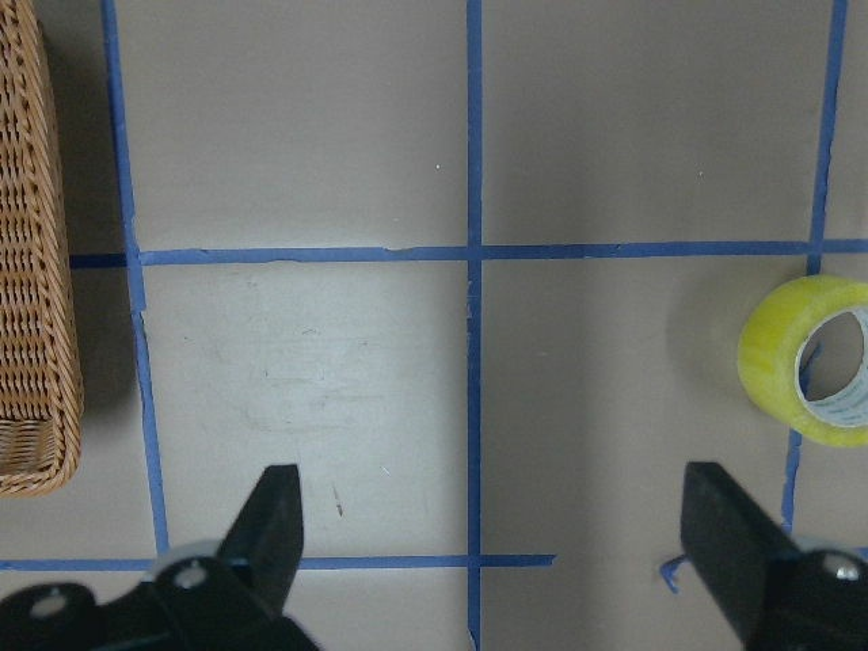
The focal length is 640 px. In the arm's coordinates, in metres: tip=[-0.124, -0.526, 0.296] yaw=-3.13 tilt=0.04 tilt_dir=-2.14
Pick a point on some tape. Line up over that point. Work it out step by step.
Tape: at (779, 328)
Going straight down, the gripper lands at: (461, 308)
Offset right in the picture ≈ 0.210 m
Offset up in the picture ≈ -0.011 m
Picture right, in the arm's axes = (cos(yaw), sin(yaw)) = (cos(-3.13), sin(-3.13)) = (-1.000, -0.012)
Picture up, in the arm's axes = (-sin(yaw), cos(yaw)) = (0.012, -1.000)
Move = offset right × picture right + offset up × picture up = 0.210 × (-1.000, -0.012) + (-0.011) × (0.012, -1.000) = (-0.210, 0.008) m
Target = tip + move = (-0.124, -0.526) + (-0.210, 0.008) = (-0.334, -0.518) m
Length of the move = √((-0.210)² + 0.008²) = 0.210 m
Already lined up (within 0.02 m)? 0.210 ≥ 0.02, so no
